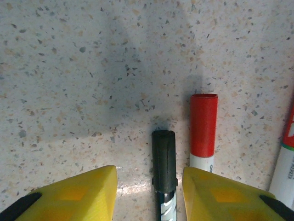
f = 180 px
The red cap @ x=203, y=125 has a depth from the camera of 10.7 cm.
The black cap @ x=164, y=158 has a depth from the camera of 11.0 cm.
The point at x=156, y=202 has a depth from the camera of 12.2 cm.
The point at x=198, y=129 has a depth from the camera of 10.9 cm.
